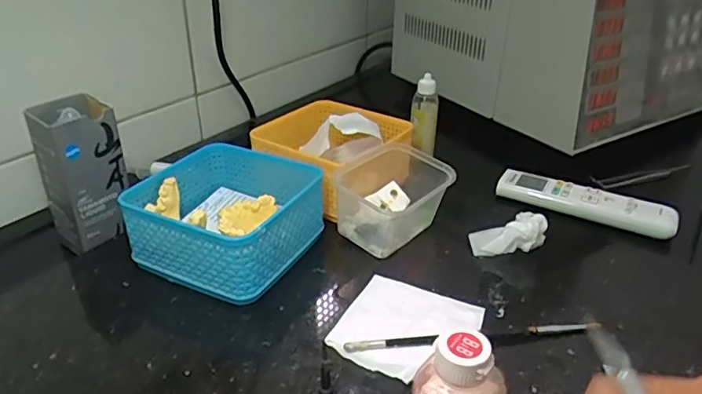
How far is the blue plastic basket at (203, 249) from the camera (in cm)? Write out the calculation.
Opposite edges: (123, 223), (323, 223)
Actual size ~ 17.5 cm
Size in the image = 323 - 123 = 200 px
Focal length ~ 540 px
Distance = focal length * actual size / size in the image = 540 * 17.5 / 200 = 47.2 cm
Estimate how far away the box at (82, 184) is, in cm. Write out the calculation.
Opposite edges: (63, 97), (103, 243)
Actual size ~ 13.4 cm
Size in the image = sqrt((103 - 63)**2 + (243 - 97)**2) = 151 px
Distance = focal length * actual size / size in the image = 540 * 13.4 / 151 = 47.9 cm
